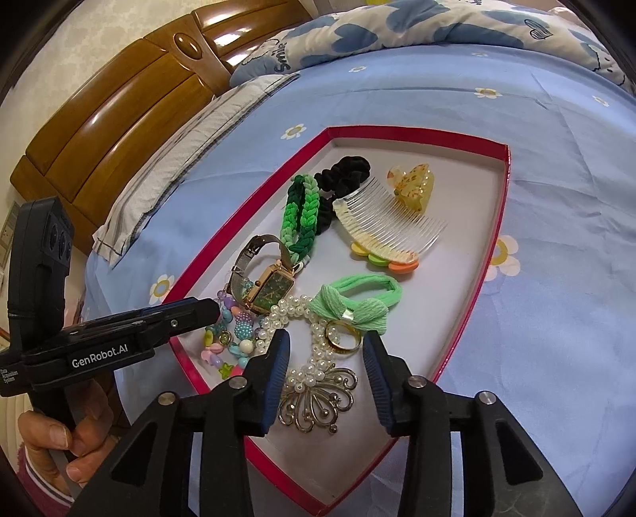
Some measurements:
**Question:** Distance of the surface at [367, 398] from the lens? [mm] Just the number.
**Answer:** 119

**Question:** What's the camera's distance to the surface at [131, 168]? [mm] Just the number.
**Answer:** 627

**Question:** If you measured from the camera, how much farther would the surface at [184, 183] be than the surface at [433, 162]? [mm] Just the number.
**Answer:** 248

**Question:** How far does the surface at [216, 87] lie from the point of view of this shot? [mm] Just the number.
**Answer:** 752

